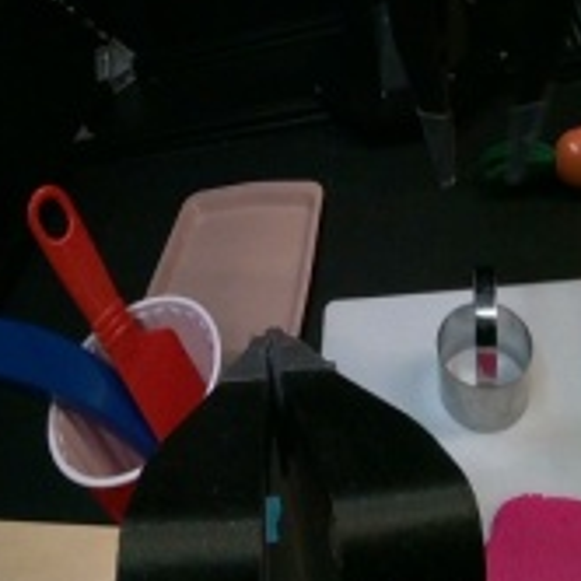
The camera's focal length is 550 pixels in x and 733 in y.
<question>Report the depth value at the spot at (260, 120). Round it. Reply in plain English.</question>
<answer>The spot at (260, 120) is at a depth of 60 cm.</answer>
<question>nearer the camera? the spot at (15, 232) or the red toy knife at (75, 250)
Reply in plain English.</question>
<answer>Weighing the spot at (15, 232) against the red toy knife at (75, 250) for camera distance, the nearer is the red toy knife at (75, 250).</answer>
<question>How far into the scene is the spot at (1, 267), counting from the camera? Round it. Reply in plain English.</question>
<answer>From the lens, the spot at (1, 267) is about 55 cm away.</answer>
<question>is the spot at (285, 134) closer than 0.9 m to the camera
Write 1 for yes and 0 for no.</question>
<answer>1</answer>
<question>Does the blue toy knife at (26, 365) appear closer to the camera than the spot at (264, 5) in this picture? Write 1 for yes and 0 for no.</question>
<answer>1</answer>
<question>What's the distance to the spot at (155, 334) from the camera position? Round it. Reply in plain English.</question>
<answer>Looking through the camera, the spot at (155, 334) is about 31 cm away.</answer>
